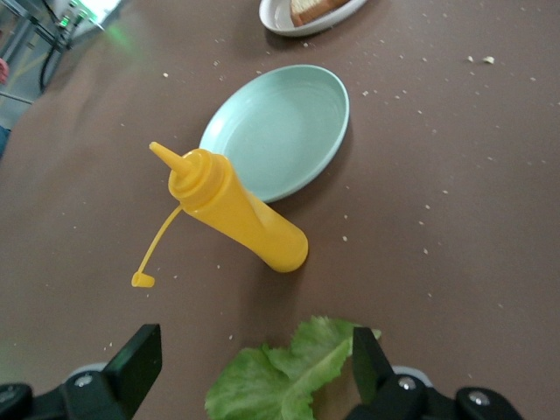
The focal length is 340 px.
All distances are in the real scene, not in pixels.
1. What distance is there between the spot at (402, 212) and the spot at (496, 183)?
About 78 mm
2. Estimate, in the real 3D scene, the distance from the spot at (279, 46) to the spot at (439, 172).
About 329 mm
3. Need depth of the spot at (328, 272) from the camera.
About 308 mm
